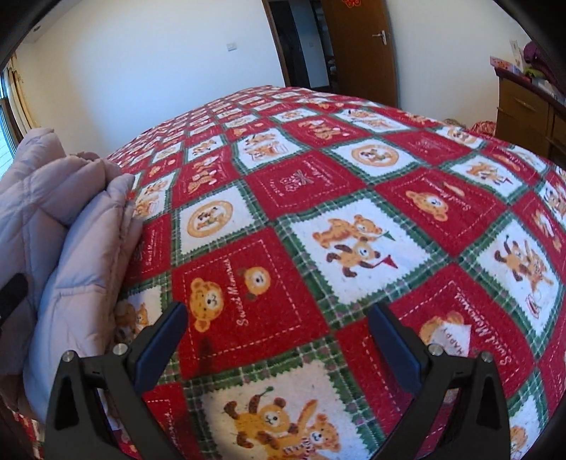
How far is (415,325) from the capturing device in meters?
0.097

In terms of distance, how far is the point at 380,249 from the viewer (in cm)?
13.4

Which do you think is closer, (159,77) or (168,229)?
(168,229)

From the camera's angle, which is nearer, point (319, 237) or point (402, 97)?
point (319, 237)

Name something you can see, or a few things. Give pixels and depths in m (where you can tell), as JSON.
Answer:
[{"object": "coat", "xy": [64, 241]}, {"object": "bare bedspread", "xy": [318, 198], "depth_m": 0.183}]

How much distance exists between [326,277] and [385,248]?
46 mm

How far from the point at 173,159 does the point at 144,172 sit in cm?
7.5

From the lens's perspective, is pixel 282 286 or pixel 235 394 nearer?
pixel 235 394

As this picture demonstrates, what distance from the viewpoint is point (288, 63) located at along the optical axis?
2.816 metres

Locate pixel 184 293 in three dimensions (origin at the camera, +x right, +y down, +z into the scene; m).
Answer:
(-0.070, 0.040, 0.152)

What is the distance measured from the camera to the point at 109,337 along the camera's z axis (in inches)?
4.83

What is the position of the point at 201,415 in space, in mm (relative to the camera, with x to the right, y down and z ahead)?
(-43, 99, 88)

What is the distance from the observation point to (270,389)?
0.096 m

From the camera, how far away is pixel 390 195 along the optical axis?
0.165 metres

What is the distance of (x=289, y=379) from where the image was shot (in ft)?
0.320

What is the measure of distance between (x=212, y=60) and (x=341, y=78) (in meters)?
1.593

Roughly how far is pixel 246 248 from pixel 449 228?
15.7 centimetres

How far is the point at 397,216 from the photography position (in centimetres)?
14.8
